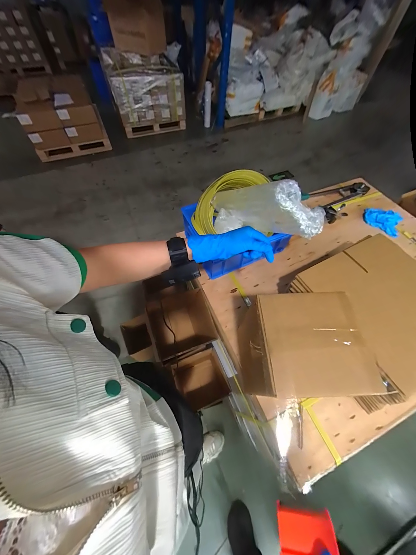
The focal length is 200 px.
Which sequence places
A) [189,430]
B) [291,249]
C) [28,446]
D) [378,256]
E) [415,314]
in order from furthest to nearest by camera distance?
1. [291,249]
2. [378,256]
3. [415,314]
4. [189,430]
5. [28,446]

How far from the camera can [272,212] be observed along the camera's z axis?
20.35 inches

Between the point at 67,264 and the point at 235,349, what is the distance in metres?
0.489

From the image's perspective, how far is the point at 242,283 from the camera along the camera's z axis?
28.21 inches

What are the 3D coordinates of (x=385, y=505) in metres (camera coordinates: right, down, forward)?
(0.840, 1.078, 0.948)

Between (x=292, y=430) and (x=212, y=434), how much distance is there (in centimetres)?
72.2

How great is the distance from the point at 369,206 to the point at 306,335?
94.3 cm

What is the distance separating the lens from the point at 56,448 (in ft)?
0.465

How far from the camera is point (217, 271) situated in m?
0.703

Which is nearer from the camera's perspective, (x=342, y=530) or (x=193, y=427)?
(x=193, y=427)

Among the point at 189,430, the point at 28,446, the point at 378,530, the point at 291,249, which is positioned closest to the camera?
the point at 28,446

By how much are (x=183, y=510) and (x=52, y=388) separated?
47.1cm

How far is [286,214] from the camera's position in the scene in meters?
0.506

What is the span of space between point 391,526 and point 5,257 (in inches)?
66.30

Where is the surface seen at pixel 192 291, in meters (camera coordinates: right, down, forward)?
(-0.054, 0.048, 0.696)

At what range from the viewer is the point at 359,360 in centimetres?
35.0

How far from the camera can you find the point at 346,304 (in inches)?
15.59

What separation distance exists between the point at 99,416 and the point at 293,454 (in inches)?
21.02

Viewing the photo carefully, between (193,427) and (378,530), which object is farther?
(378,530)

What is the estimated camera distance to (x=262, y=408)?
1.752 feet

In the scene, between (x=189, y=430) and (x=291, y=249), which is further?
(x=291, y=249)

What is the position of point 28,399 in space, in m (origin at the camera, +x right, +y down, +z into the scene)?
(-0.125, 0.085, 0.140)

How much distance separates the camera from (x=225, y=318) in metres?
0.652
